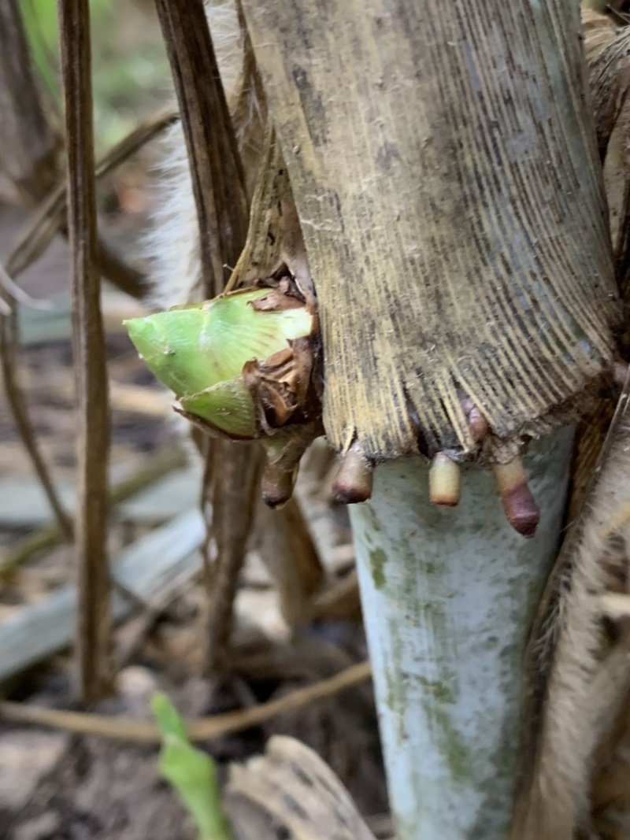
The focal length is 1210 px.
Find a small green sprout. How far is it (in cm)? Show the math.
Position in the image: (219, 351)
Opposite edges: (159, 378), (309, 311)
Apparent size = √((309 - 159)² + (378 - 311)²) = 164 px
Actual size ≈ 2.2 cm
Distance = focal length · actual size / apparent size = 1210 · 2.2 / 164 = 16.2 cm
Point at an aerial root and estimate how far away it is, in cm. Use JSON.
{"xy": [516, 497], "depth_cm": 15.4}
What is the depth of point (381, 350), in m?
0.156
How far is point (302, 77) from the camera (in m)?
0.150
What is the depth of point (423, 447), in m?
0.156
